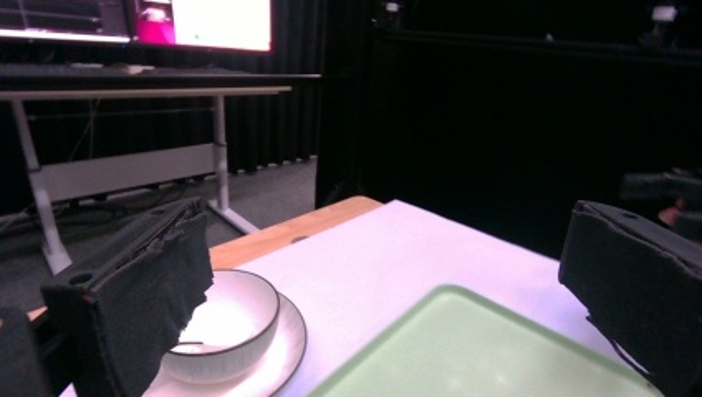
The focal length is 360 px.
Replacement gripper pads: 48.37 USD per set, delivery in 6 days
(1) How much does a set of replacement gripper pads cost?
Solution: 48.37 USD
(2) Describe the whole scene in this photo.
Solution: Two dark gripper fingers frame a table with a white surface and a wooden edge, holding dishware and a pale green tray. Behind it is a desk with light-coloured legs and bright screens above it. Dark curtains and black panels fill the background.
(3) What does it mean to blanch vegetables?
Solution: Boil briefly, then cool in ice water
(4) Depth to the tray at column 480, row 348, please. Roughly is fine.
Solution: 40cm.
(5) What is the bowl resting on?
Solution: A plate
